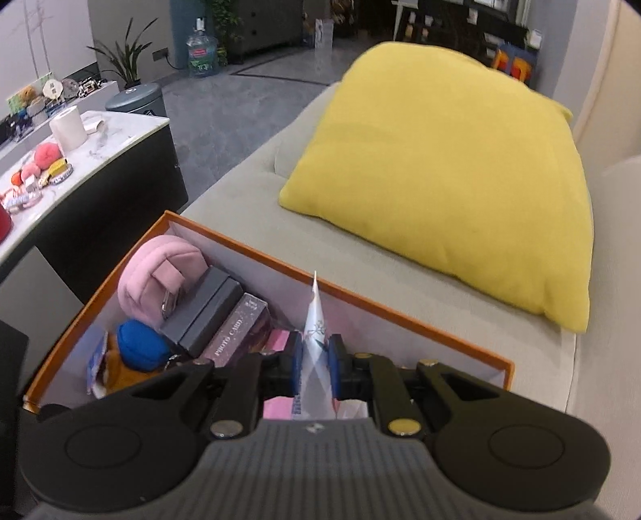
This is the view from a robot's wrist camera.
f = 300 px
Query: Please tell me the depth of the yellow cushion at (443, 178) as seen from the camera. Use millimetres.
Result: 314 millimetres.
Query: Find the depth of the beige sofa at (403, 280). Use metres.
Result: 0.345 metres.
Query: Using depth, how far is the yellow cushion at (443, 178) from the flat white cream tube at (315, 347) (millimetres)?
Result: 273 millimetres.
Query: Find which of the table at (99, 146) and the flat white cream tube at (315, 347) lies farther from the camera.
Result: The table.
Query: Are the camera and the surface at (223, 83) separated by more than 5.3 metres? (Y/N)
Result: N.
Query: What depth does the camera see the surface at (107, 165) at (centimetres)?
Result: 56.0 centimetres.
